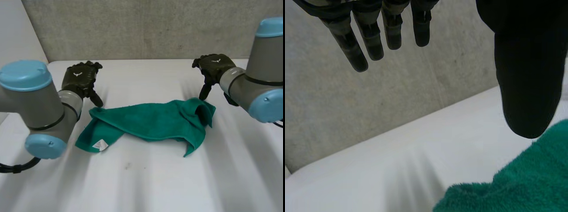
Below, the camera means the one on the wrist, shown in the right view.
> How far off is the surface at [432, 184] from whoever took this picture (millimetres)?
346 millimetres, roughly.
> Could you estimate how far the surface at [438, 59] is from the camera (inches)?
24.8 inches from the camera.
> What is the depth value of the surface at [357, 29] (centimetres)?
Somewhere near 54.3 centimetres.
